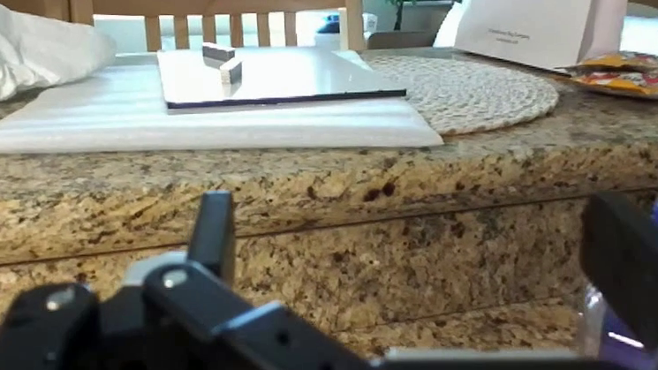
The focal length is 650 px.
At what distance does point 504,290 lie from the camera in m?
0.47

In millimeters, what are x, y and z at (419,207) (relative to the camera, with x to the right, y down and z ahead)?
(56, 14, 412)

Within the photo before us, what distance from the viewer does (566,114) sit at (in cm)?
53.0

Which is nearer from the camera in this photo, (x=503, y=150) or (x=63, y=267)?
(x=63, y=267)

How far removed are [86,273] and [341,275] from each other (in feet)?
0.52

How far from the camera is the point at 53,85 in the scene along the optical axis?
586 mm

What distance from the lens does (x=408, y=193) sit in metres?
0.41

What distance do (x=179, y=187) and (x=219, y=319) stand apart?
274 mm

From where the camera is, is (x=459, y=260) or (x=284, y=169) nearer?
(x=284, y=169)

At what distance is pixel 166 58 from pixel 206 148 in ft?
1.07

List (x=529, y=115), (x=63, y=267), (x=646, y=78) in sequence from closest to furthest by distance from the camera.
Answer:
(x=63, y=267), (x=529, y=115), (x=646, y=78)

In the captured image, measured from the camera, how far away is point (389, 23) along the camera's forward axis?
13.420 feet

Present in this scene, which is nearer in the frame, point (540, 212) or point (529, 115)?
point (540, 212)

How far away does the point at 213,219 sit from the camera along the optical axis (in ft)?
0.46

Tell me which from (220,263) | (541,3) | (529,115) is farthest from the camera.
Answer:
(541,3)

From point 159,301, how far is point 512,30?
734mm

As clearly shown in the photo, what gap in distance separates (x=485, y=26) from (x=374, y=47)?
257.4 cm

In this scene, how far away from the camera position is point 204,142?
1.382 ft

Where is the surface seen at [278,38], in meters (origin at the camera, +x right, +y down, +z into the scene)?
(-0.084, -0.243, 1.057)

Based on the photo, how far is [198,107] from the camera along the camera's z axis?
494 millimetres

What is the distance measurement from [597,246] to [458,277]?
0.30 m

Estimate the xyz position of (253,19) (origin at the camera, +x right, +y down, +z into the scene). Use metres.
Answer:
(-0.127, -0.275, 1.061)

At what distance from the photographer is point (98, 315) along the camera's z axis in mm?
109
